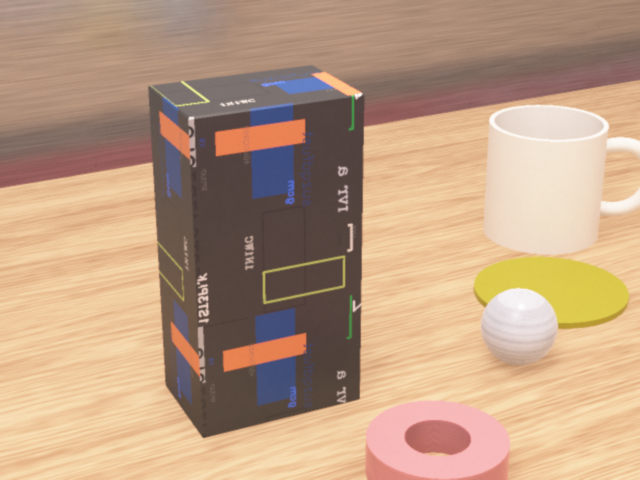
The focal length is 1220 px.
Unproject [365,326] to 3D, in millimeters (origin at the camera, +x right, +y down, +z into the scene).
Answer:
(27, 52, 731)

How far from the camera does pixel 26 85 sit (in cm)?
99.8

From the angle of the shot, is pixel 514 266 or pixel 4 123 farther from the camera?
pixel 4 123

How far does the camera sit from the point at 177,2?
40.75 inches

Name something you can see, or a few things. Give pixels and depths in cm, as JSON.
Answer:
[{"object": "mug", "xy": [549, 178], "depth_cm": 80.6}, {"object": "box", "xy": [259, 243], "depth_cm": 59.0}]

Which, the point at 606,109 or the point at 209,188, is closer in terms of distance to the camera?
the point at 209,188

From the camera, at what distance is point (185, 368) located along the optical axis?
2.046 ft

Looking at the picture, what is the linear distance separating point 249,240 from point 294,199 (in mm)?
29

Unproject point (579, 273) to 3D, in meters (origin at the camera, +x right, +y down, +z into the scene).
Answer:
(0.168, 0.022, 0.790)

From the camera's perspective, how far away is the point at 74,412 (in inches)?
25.24

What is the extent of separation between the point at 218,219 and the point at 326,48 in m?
0.572

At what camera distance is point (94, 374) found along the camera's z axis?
2.224 feet

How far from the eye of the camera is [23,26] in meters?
0.980

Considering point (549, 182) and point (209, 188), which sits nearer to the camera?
point (209, 188)

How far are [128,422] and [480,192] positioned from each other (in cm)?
39.8

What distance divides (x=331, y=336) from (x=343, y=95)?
12.8 centimetres

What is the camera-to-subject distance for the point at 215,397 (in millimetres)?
611

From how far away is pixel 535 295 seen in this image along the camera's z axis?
675mm
